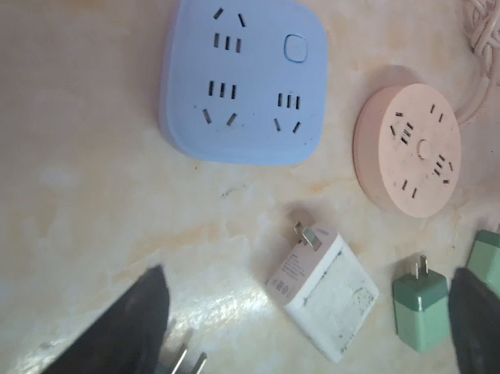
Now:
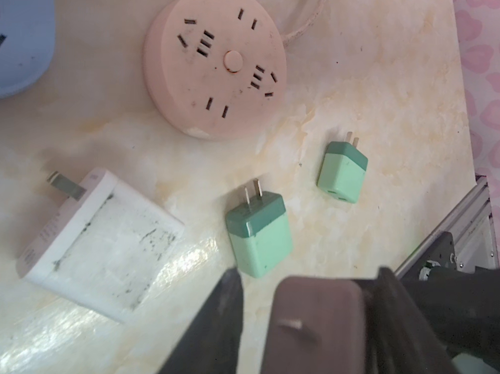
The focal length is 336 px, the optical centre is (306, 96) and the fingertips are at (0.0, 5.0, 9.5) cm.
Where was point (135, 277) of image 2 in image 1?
[345, 325]
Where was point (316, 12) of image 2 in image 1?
[483, 105]
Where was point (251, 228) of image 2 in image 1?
[421, 303]
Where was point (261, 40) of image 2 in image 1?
[445, 132]
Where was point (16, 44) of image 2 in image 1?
[304, 129]
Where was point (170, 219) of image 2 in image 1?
[370, 281]
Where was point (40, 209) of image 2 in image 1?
[282, 248]
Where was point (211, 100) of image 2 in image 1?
[406, 182]
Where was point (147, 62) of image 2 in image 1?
[358, 141]
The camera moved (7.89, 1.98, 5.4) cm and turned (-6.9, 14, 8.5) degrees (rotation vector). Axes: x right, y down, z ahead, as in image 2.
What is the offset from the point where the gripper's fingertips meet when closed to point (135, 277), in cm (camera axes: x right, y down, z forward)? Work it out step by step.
Match in image 1: (345, 325)
Lens distortion: small
Corrected for the turn = (345, 325) rotated by (6.9, -14, -8.5) degrees = (291, 267)
Disparity in x = 291 - 135 = 156 px
Pixels from centre = 291 - 306 = -15 px
Depth = (focal length * move right - pixels from centre * move ahead) / disparity = (336 * 7.89 - (-15) * 5.4) / 156 = (2651.04 - (-81)) / 156 = 2732.04 / 156 = 17.5 cm
Right of the camera ≈ -8.9 cm
Down from the camera ≈ 8.8 cm
Offset = (right, down, depth) - fingertips = (-8.9, 8.8, 17.5) - (0.0, 5.0, 9.5) = (-8.9, 3.8, 8.0) cm
Would the fingertips close on that exact spot? no
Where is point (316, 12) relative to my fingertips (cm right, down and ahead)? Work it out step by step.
Match in image 1: (483, 105)
Lens distortion: small
Corrected for the turn = (483, 105) rotated by (6.9, -14, -8.5) degrees = (386, 47)
Disparity in x = 386 - 316 = 70 px
Pixels from centre = 386 - 306 = 80 px
Depth = (focal length * move right - pixels from centre * move ahead) / disparity = (336 * 7.89 - 80 * 5.4) / 70 = (2651.04 - 432) / 70 = 2219.04 / 70 = 31.7 cm
Right of the camera ≈ 1.0 cm
Down from the camera ≈ -7.4 cm
Offset = (right, down, depth) - fingertips = (1.0, -7.4, 31.7) - (0.0, 5.0, 9.5) = (1.0, -12.4, 22.2) cm
Would the fingertips close on that exact spot? no
